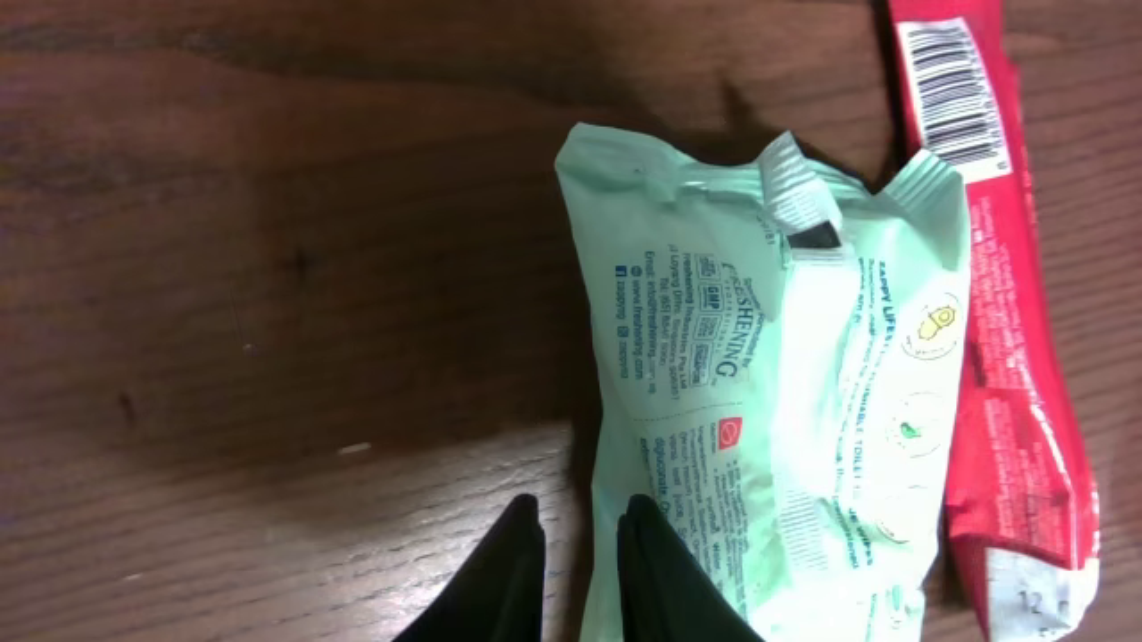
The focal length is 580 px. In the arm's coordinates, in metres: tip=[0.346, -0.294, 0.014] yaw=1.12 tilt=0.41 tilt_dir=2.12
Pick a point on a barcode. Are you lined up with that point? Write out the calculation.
Barcode: pixel (953, 97)
Going straight down, the gripper lands at: (546, 477)
Gap right in the picture ~ 0.080 m
Gap up in the picture ~ 0.076 m
Picture right, in the arm's axes = (cos(yaw), sin(yaw)) = (cos(1.12), sin(1.12)) = (0.436, 0.900)
Picture up, in the arm's axes = (-sin(yaw), cos(yaw)) = (-0.900, 0.436)
Move = gap right * picture right + gap up * picture up = 0.080 * (0.436, 0.900) + 0.076 * (-0.900, 0.436) = (-0.034, 0.105) m
Goal = tip + move = (0.346, -0.294) + (-0.034, 0.105) = (0.312, -0.189) m
Length of the move = sqrt((-0.034)**2 + 0.105**2) = 0.110 m
Lined up (within 0.02 m)? 0.110 >= 0.02, so no
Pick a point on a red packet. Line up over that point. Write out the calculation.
Red packet: pixel (1021, 500)
Going straight down, the gripper lands at: (546, 477)
Gap right in the picture ~ 0.101 m
Gap up in the picture ~ -0.008 m
Picture right, in the arm's axes = (cos(yaw), sin(yaw)) = (cos(1.12), sin(1.12)) = (0.436, 0.900)
Picture up, in the arm's axes = (-sin(yaw), cos(yaw)) = (-0.900, 0.436)
Move = gap right * picture right + gap up * picture up = 0.101 * (0.436, 0.900) + (-0.008) * (-0.900, 0.436) = (0.051, 0.087) m
Goal = tip + move = (0.346, -0.294) + (0.051, 0.087) = (0.397, -0.207) m
Length of the move = sqrt(0.051**2 + 0.087**2) = 0.101 m
Lined up to begin with (within 0.02 m)? 0.101 >= 0.02, so no
